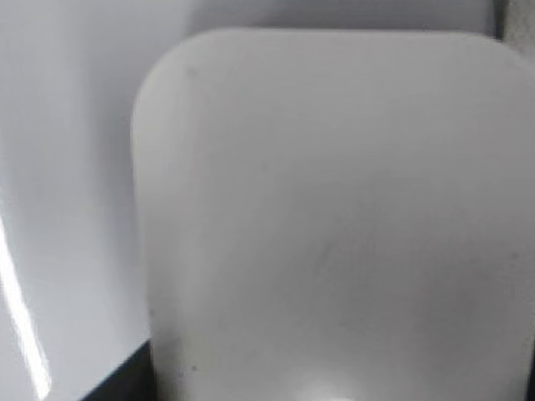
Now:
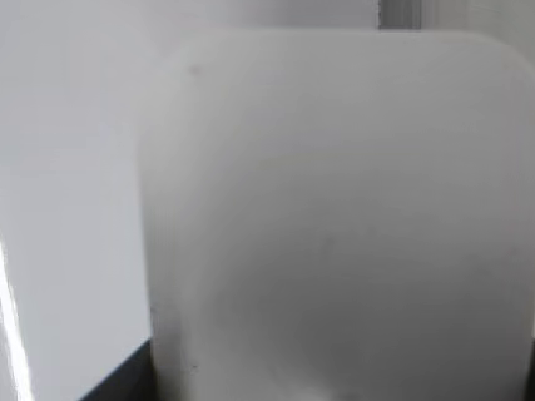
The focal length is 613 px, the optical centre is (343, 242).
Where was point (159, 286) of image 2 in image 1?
moved
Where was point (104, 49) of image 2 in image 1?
out of view
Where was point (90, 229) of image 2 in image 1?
out of view
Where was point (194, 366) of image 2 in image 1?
moved
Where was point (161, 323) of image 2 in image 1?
moved
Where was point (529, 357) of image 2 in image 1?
on the gripper
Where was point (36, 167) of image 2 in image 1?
out of view
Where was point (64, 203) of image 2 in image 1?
out of view
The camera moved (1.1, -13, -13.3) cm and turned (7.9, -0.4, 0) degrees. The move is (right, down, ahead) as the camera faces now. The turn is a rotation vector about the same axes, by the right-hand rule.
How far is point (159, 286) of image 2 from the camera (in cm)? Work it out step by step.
Match in image 1: it moved, so can't triangulate
Depth by eye ≈ 10.1 cm
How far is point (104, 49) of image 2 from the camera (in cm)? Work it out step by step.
Match in image 1: out of view, so can't triangulate
Depth by eye ≈ 21.2 cm
